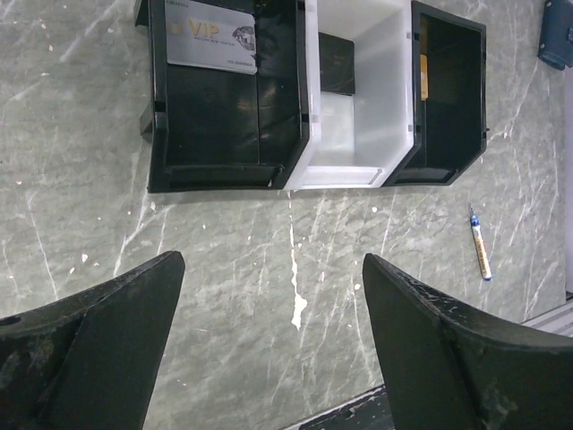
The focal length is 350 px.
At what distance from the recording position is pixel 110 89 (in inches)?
11.20

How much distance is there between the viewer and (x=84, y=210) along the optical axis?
279 mm

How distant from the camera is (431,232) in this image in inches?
18.77

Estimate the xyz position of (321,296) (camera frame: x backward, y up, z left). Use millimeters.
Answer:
(-392, -89, -41)

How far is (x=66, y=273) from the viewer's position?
10.81 inches

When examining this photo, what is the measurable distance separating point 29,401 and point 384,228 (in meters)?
0.409

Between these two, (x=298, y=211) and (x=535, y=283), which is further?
(x=535, y=283)

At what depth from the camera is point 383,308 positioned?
112 mm

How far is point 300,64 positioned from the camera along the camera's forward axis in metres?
0.281

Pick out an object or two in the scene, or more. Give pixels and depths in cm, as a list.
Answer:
- three-compartment tray (225, 175): 29.5 cm
- silver VIP card (212, 37): 31.7 cm

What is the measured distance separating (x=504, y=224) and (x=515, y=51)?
11.00 inches

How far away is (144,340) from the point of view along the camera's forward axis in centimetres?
10.8

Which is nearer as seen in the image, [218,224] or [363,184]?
[218,224]

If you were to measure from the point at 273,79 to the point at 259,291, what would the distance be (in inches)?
8.06

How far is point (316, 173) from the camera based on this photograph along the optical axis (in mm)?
330

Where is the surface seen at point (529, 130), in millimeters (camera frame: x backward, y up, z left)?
(-587, 147, -413)

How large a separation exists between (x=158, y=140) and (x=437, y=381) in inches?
8.62
